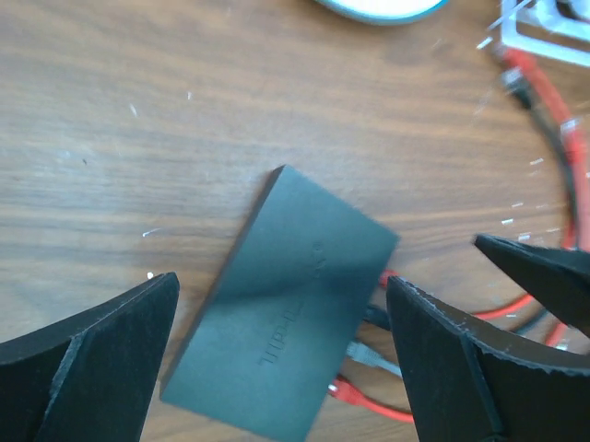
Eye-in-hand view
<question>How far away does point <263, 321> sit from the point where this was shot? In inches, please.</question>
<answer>roughly 8.8 in</answer>
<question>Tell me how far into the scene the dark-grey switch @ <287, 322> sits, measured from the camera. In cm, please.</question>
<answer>roughly 22.8 cm</answer>
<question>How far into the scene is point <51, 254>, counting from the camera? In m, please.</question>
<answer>roughly 0.205 m</answer>
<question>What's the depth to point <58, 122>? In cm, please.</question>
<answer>roughly 20.6 cm</answer>
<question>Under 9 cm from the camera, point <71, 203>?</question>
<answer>no</answer>
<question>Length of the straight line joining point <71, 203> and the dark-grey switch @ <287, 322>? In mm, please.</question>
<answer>roughly 147 mm</answer>
